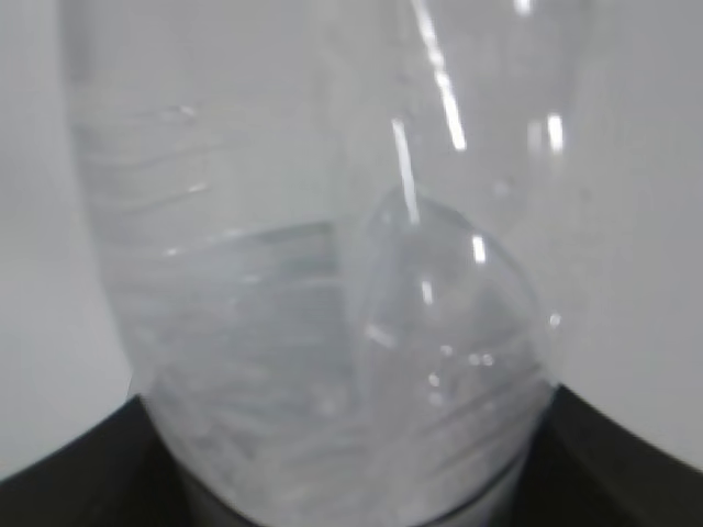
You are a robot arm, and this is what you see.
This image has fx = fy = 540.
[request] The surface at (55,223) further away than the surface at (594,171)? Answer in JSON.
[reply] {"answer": true}
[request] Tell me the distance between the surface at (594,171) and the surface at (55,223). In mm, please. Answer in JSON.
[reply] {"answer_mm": 384}
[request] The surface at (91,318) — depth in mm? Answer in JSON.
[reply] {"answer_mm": 443}
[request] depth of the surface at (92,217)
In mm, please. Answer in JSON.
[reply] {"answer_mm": 432}
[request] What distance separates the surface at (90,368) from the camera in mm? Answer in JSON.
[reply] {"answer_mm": 439}
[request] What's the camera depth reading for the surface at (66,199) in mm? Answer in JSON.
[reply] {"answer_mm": 421}
